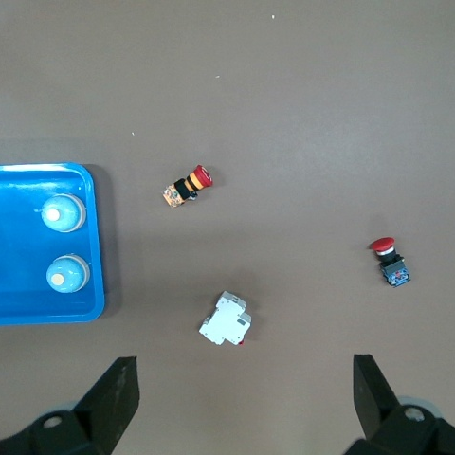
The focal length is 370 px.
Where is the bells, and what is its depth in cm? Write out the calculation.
Pixel: (62, 214)
Endpoints: (63, 194), (63, 231)
Size in the image = 231 − 194 = 37 px
Real size ≈ 5.9 cm
Depth = focal length × real size ÷ size in the image = 370 × 5.9 ÷ 37 = 59.0 cm
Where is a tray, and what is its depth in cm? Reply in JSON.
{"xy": [21, 312], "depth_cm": 62.3}
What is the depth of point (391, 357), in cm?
65.0
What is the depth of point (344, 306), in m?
0.638
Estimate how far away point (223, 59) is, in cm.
58.6
